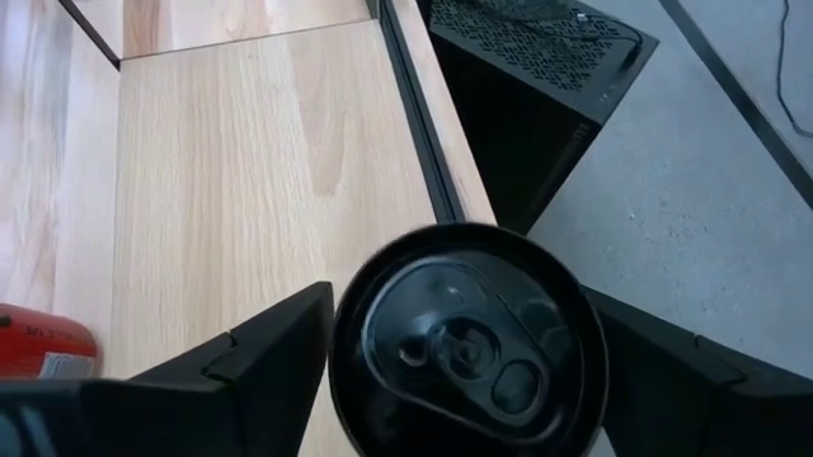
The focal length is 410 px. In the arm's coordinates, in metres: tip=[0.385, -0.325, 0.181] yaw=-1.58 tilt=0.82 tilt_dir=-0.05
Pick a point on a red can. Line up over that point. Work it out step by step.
Red can: pixel (48, 349)
Spot straight below the gripper: (451, 300)
Offset right in the image ≈ -0.200 m
Offset up in the image ≈ 0.007 m, after correcting for the viewing angle (in raw pixels, the point is below the landing spot)
Image right, in the arm's axes = (cos(yaw), sin(yaw)) = (cos(-1.58), sin(-1.58)) = (-0.009, -1.000)
Image up, in the arm's axes = (-sin(yaw), cos(yaw)) = (1.000, -0.009)
Move = offset right · image right + offset up · image up = -0.200 · (-0.009, -1.000) + 0.007 · (1.000, -0.009) = (0.009, 0.200) m
New position = tip + move = (0.385, -0.325) + (0.009, 0.200) = (0.394, -0.125) m
Distance to move = √(0.009² + 0.200²) = 0.200 m
Lined up already (within 0.02 m)? 0.200 ≥ 0.02, so no
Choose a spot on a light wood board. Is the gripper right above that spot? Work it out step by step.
Light wood board: pixel (57, 75)
Spot straight below the gripper: (451, 300)
Offset right in the image ≈ -0.311 m
Offset up in the image ≈ 0.243 m
Image right, in the arm's axes = (cos(yaw), sin(yaw)) = (cos(-1.58), sin(-1.58)) = (-0.009, -1.000)
Image up, in the arm's axes = (-sin(yaw), cos(yaw)) = (1.000, -0.009)
Move = offset right · image right + offset up · image up = -0.311 · (-0.009, -1.000) + 0.243 · (1.000, -0.009) = (0.246, 0.309) m
New position = tip + move = (0.385, -0.325) + (0.246, 0.309) = (0.631, -0.016) m
Distance to move = √(0.246² + 0.309²) = 0.395 m
Lined up (within 0.02 m)? 0.395 ≥ 0.02, so no
